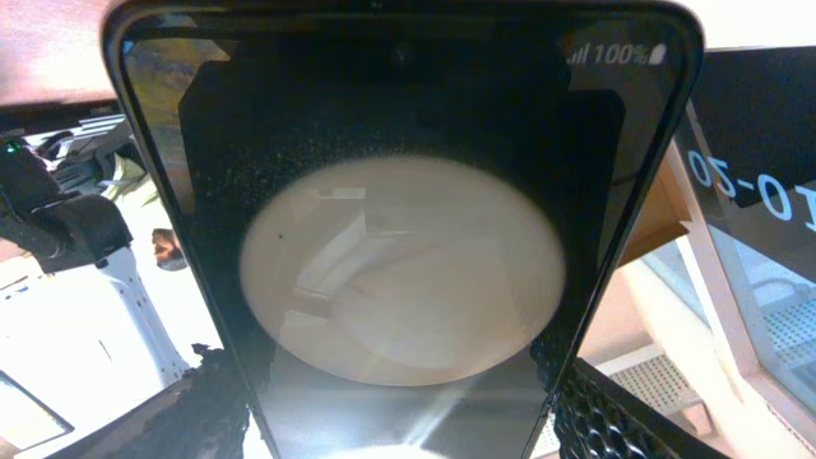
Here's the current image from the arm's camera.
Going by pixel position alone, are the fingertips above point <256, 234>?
no
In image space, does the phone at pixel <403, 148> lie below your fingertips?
no
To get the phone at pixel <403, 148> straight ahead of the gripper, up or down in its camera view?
up
